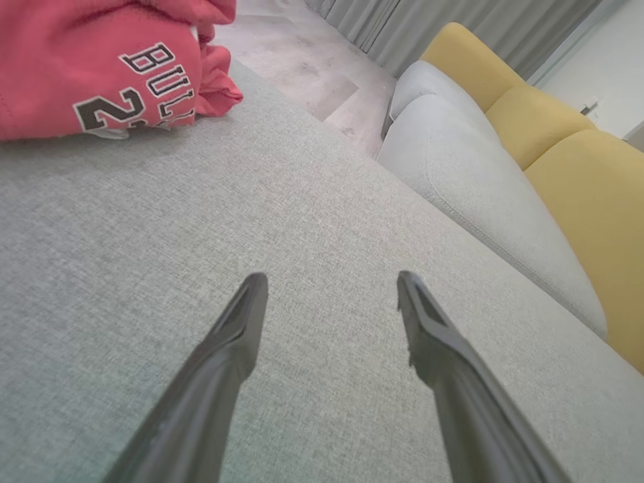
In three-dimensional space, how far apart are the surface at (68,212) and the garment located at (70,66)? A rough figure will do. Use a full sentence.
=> Measured point to point, the surface at (68,212) and the garment located at (70,66) are 64mm apart.
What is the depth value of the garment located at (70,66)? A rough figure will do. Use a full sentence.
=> Seen from the camera, the garment located at (70,66) lies at a depth of 144mm.
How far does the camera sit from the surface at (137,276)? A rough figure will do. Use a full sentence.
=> The distance from the camera to the surface at (137,276) is 143mm.
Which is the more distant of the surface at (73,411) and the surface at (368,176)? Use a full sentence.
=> When the surface at (73,411) and the surface at (368,176) are compared by camera distance, the farther is the surface at (368,176).
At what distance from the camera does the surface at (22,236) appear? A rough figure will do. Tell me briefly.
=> Measured from the camera, the surface at (22,236) is 130mm away.
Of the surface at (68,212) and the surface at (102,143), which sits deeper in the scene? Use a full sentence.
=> Between the surface at (68,212) and the surface at (102,143), the object deeper in the scene is the surface at (102,143).
